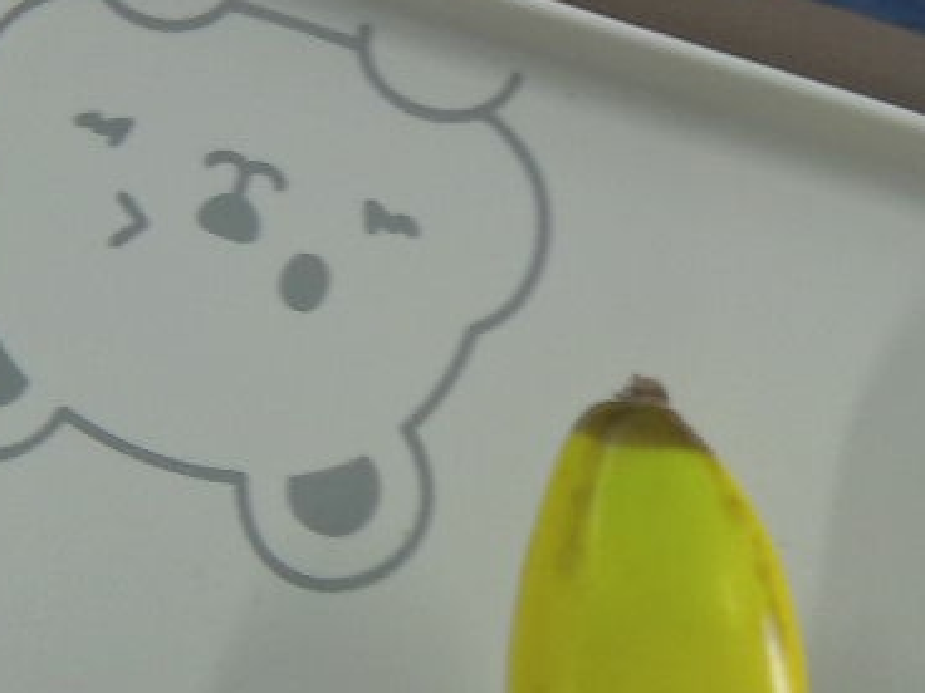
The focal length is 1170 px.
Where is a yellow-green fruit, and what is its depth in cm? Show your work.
Position in the image: (657, 656)
Edge pixels: (516, 617), (795, 617)
Size in the image = 795 - 516 = 279 px
Real size: about 3.1 cm
Distance from the camera = focal length * real size / size in the image = 1170 * 3.1 / 279 = 13.0 cm
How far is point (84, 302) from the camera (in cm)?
21.2
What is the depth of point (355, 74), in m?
0.212
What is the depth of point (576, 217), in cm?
20.6
